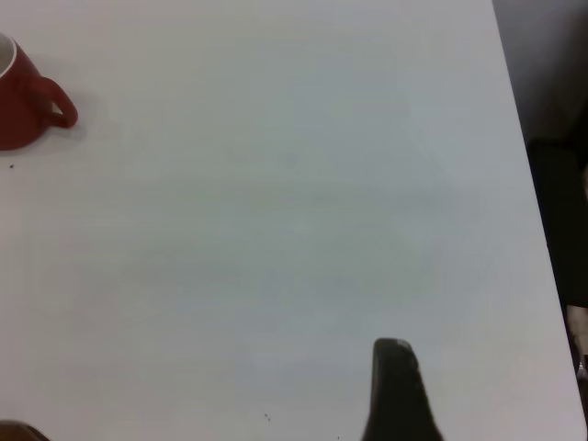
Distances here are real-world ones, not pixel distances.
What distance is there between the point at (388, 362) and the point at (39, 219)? That's roughly 19.7 inches.
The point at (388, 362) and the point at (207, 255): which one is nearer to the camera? The point at (388, 362), it seems.
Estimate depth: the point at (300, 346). 18.7 inches from the camera.
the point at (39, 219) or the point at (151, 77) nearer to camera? It's the point at (39, 219).
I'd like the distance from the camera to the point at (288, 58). I'd say 25.3 inches.
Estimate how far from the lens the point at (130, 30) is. It's roughly 26.1 inches from the lens.
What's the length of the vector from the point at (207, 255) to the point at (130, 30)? About 12.4 inches, straight-line.
